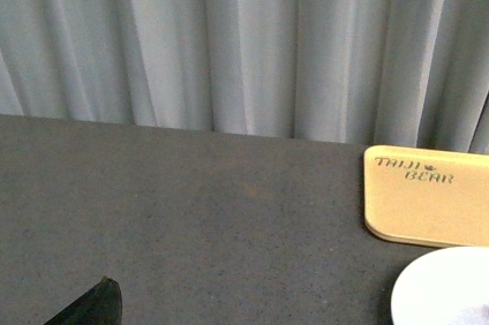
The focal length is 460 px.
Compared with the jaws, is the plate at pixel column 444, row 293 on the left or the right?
right
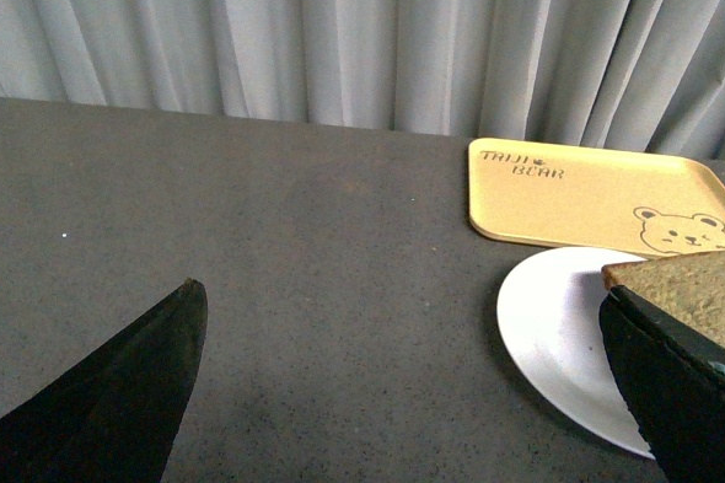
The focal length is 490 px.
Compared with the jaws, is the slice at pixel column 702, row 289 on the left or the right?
right
